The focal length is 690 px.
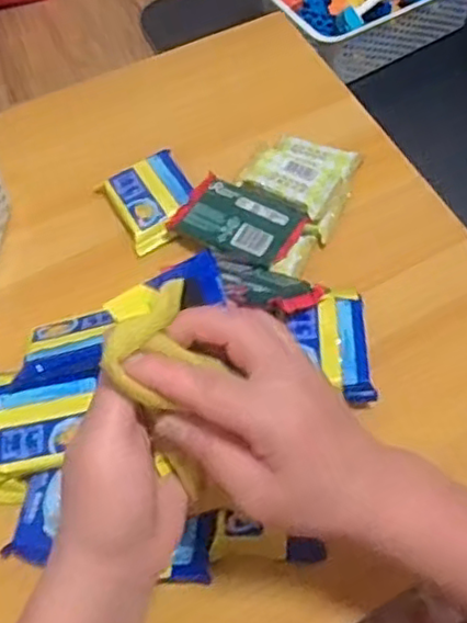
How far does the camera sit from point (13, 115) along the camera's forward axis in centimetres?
74.7

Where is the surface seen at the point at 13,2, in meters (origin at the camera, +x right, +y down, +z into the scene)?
(-0.508, -0.715, 1.594)

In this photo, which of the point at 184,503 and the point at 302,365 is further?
the point at 184,503

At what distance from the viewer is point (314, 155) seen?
0.661 metres

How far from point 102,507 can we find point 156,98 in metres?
0.539

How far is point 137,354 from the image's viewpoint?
351 mm

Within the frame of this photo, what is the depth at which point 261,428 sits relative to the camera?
1.140 ft

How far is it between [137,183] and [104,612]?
0.411m

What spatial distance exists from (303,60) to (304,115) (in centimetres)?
6.1

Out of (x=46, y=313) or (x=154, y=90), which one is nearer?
(x=46, y=313)

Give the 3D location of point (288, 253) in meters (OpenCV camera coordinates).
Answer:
(0.050, -0.052, 0.621)

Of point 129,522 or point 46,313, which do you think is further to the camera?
point 46,313

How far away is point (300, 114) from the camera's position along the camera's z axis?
0.756 m

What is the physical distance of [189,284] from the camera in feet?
1.260

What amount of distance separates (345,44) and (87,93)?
0.370m

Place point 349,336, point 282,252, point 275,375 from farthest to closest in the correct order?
1. point 282,252
2. point 349,336
3. point 275,375

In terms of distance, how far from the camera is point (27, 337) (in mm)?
607

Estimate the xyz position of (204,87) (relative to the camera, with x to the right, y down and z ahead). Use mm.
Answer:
(-34, -256, 775)

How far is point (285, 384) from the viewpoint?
1.167 feet

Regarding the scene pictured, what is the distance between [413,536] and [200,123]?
54.6 cm

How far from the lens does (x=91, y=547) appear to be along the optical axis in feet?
1.159

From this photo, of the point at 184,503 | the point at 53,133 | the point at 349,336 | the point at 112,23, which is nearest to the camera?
the point at 184,503

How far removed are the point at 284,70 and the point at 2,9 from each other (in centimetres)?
113.5
